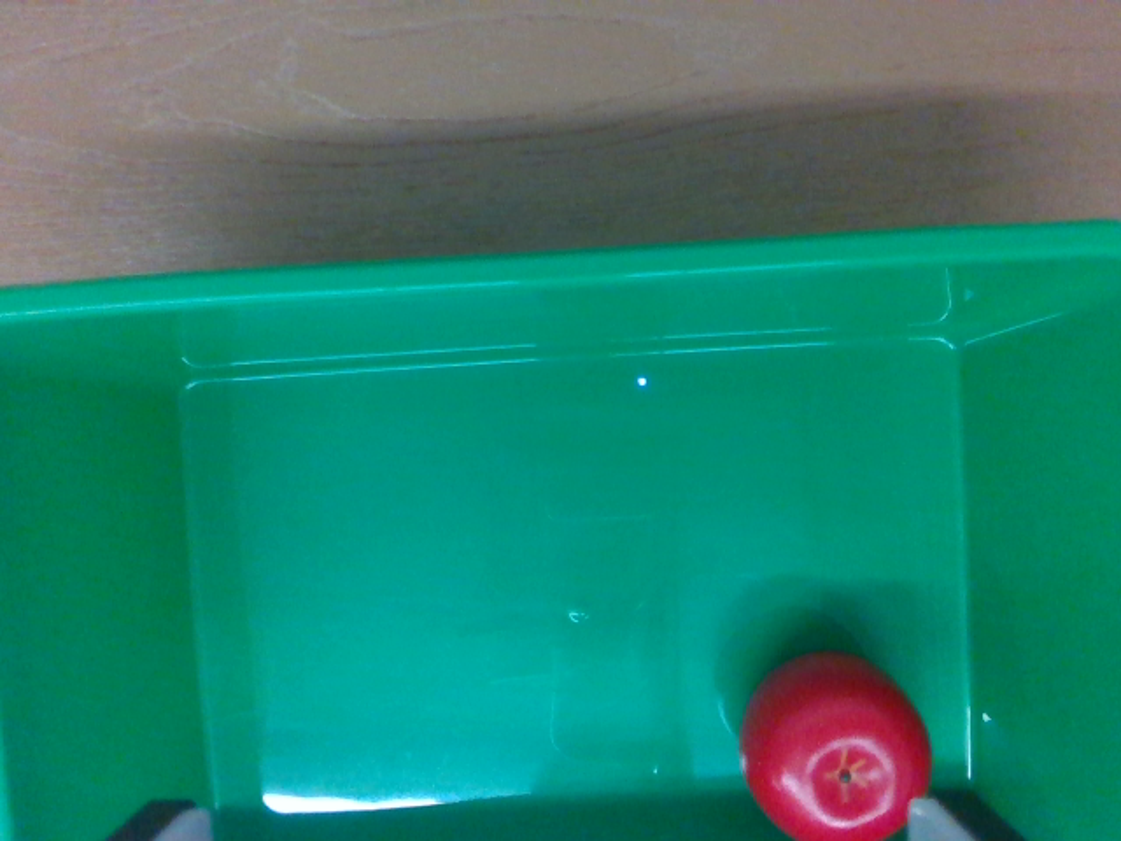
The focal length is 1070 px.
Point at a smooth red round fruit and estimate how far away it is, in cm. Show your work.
Position in the image: (834, 743)
Opposite edges: (741, 747), (929, 747)
Size in pixels = 929 - 741 = 188 px
Actual size ≈ 7.2 cm
Depth = focal length × actual size / size in pixels = 1070 × 7.2 / 188 = 41.0 cm
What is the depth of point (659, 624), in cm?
47.9
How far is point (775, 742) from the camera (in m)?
0.421
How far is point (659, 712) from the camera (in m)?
0.482
